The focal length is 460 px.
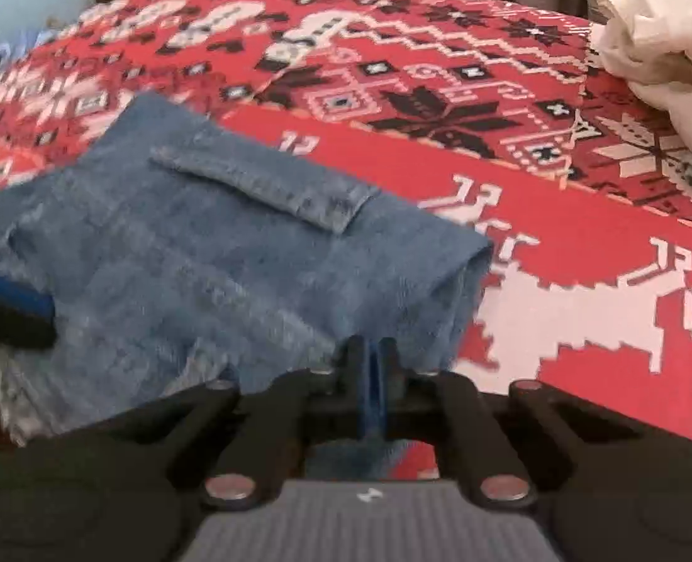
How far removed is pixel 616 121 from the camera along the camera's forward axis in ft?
0.91

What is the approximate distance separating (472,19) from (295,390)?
0.43 meters

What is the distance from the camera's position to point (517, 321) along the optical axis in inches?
7.45

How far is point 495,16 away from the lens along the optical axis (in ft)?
1.32

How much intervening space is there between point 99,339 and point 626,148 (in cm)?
31.3

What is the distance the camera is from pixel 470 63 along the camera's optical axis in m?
0.34

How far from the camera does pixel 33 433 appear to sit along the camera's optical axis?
169 millimetres

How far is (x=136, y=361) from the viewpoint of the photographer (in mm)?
154

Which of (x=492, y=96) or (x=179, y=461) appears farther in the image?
(x=492, y=96)

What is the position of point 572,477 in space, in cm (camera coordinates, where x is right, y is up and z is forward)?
(3.0, -2.8, 5.5)

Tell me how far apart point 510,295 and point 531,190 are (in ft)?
0.24

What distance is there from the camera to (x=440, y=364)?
17.1cm

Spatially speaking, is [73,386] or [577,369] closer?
[73,386]

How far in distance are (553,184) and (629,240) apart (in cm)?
5.5

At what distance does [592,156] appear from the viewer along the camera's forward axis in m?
0.25

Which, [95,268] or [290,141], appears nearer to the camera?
[95,268]

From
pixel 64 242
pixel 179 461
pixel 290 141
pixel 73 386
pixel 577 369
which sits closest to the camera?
pixel 179 461

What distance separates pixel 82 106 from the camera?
13.48 inches

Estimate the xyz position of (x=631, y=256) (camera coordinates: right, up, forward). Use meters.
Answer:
(0.143, 0.010, 0.204)

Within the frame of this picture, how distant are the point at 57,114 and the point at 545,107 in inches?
15.93

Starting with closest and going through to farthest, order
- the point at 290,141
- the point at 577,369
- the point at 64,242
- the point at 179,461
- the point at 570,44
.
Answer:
the point at 179,461 → the point at 577,369 → the point at 64,242 → the point at 290,141 → the point at 570,44

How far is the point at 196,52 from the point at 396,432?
40.8 centimetres

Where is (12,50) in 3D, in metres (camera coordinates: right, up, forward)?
(-1.108, 0.712, 1.097)
